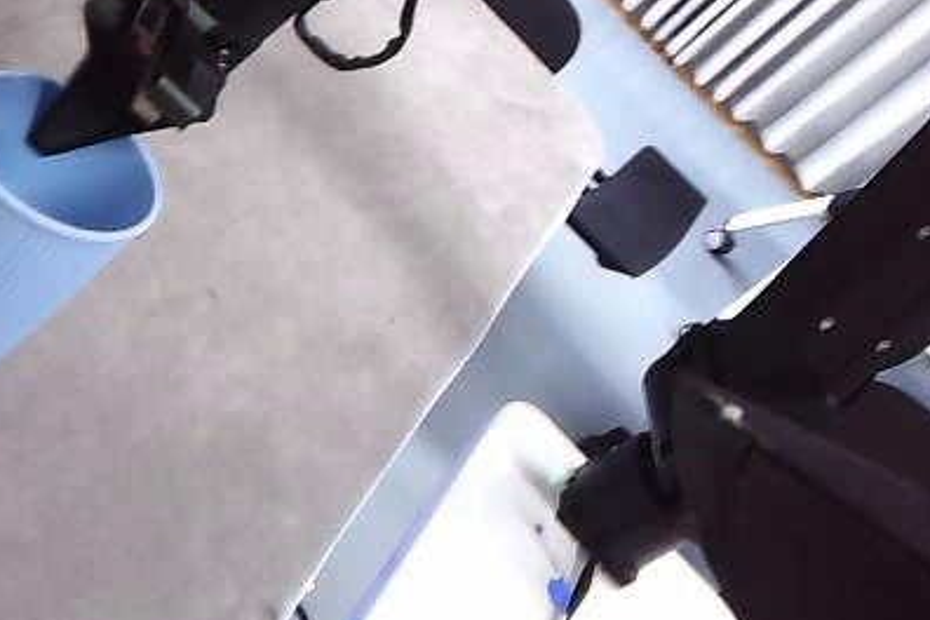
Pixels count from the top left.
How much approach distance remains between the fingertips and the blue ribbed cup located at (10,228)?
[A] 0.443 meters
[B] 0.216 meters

[B] 0.216 meters

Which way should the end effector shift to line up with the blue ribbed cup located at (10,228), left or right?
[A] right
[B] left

[B] left

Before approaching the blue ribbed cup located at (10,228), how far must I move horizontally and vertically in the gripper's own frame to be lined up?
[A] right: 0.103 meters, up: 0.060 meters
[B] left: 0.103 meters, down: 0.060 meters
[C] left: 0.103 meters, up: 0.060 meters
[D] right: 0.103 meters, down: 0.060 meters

[B] left: 0.103 meters, down: 0.060 meters

